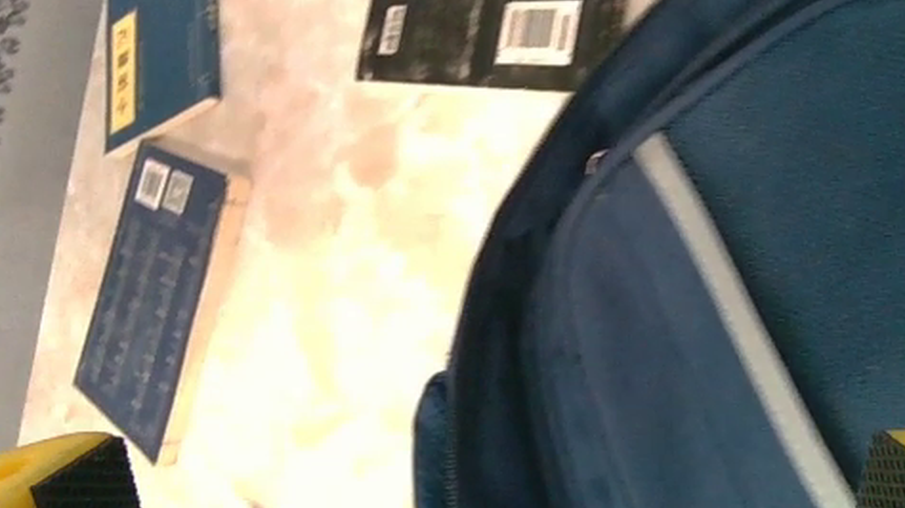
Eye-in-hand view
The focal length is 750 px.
Seen from the wrist camera, the bag located at <800, 295> is offset from the fingertips by 8.9cm to the right.
The remaining forward travel before the fingers are even with the bag located at <800, 295> is 11.3cm.
